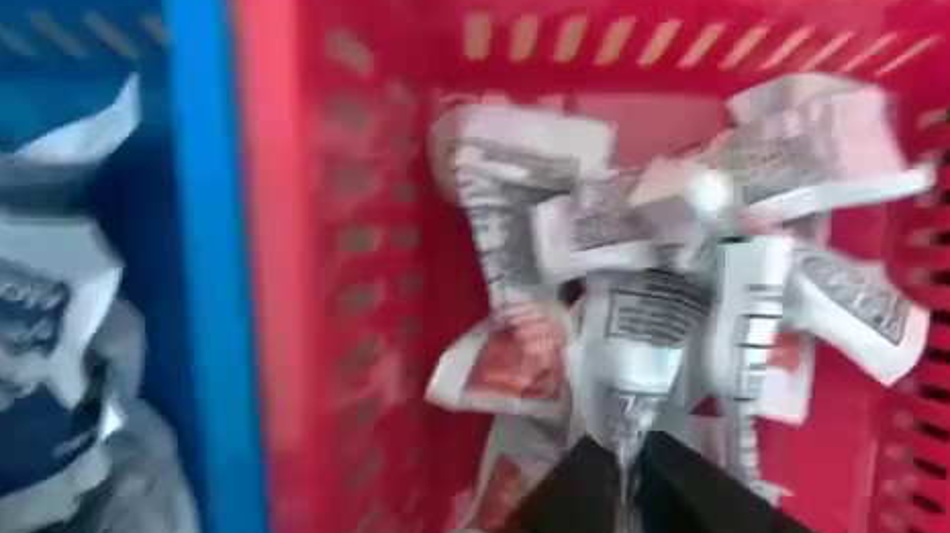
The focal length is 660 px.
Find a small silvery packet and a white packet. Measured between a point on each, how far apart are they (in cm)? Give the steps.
Small silvery packet: pixel (3, 452), depth ≈ 9.2 cm
White packet: pixel (855, 311), depth ≈ 11.1 cm
Offset across the image ≈ 13.0 cm
Depth offset = 11.1 − 9.2 = 1.9 cm
Total distance = √(offset across the image² + depth offset²) = √(13.0² + 1.9²) = 13.1 cm
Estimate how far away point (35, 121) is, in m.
0.11
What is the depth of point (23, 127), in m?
0.11
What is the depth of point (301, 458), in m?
0.07
